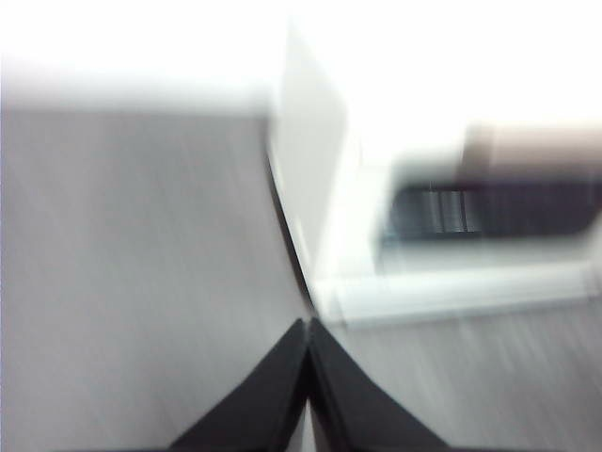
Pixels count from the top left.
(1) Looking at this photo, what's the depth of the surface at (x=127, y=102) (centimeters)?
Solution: It's roughly 68.7 cm from the lens.
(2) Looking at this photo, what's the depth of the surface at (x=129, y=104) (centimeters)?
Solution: It's roughly 69.0 cm from the lens.
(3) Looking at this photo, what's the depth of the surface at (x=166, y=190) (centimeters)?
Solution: It's roughly 53.8 cm from the lens.
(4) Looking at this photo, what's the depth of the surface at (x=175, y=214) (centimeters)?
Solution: It's roughly 50.2 cm from the lens.
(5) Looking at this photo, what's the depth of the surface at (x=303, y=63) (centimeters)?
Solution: It's roughly 36.9 cm from the lens.
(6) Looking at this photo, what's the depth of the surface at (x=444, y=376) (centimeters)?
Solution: It's roughly 36.9 cm from the lens.
